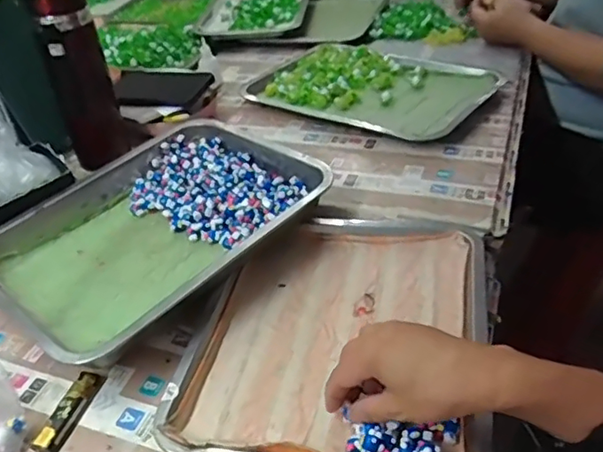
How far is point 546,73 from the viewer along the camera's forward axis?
0.89m

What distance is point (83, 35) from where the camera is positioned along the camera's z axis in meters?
0.67

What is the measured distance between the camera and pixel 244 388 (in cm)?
48.1

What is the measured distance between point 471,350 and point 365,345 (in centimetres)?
7.3

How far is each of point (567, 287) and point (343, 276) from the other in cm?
98.3

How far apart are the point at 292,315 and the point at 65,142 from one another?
1.370 ft

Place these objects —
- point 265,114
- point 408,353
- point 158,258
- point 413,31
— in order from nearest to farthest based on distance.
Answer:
1. point 408,353
2. point 158,258
3. point 265,114
4. point 413,31

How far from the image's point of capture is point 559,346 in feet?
4.73

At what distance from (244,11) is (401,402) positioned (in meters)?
0.87

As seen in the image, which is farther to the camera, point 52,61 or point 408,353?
point 52,61

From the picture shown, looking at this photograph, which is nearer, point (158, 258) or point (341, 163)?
point (158, 258)

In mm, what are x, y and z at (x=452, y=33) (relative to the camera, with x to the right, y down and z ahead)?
(240, -305, 945)

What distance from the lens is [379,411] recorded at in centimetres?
40.4

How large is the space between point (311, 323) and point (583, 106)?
22.37 inches

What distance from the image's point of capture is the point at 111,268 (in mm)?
611

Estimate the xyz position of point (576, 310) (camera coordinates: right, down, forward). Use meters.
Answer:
(0.671, 0.210, 1.395)

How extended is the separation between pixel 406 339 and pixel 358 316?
0.14 m

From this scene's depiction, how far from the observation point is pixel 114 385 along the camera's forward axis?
0.49 m

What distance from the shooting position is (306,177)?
651 mm

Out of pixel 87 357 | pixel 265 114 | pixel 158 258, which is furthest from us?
pixel 265 114

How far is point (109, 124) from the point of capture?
75.5cm

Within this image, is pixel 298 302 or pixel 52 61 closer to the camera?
pixel 298 302

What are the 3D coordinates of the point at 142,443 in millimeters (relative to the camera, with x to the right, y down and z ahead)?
(-130, 178, 447)
